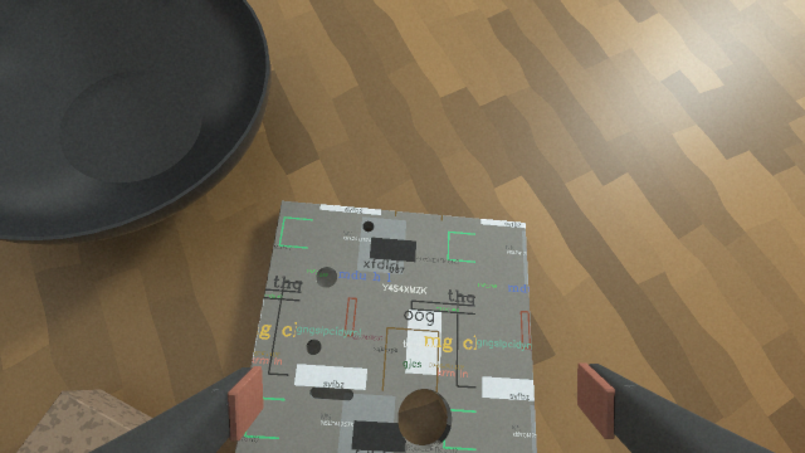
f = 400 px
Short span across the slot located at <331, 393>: 0.5 cm
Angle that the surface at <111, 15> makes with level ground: 36 degrees
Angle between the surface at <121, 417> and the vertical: 1 degree
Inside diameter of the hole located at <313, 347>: 0.7 cm
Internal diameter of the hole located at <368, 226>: 0.6 cm
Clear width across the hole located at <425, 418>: 2.4 cm
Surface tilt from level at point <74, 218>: 33 degrees
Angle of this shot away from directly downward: 21 degrees
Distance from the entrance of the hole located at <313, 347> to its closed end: 0.6 cm
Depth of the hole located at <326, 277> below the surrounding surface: 0.5 cm
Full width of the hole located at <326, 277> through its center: 1.0 cm
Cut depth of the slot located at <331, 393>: 0.5 cm
